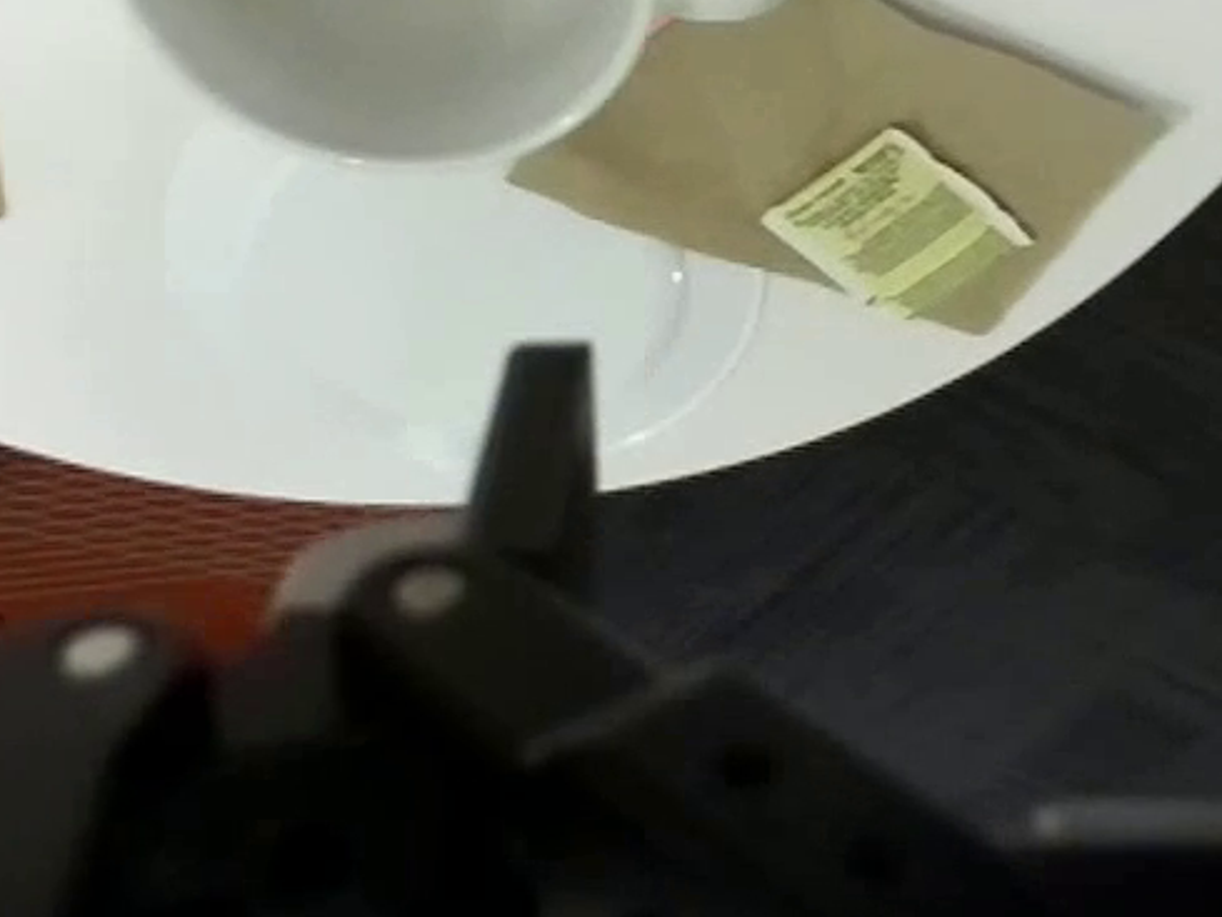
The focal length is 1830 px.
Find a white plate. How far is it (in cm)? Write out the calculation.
Pixel: (363, 278)
Endpoints: (168, 207), (691, 407)
Span in the image = √((691 - 168)² + (407 - 207)²) = 560 px
True span ≈ 17.7 cm
Distance from the camera = focal length · true span / span in the image = 1830 · 17.7 / 560 = 57.8 cm
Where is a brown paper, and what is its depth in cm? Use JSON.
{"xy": [753, 103], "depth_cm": 52.1}
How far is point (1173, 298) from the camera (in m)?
1.576
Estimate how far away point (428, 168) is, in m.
0.433
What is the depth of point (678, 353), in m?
0.591
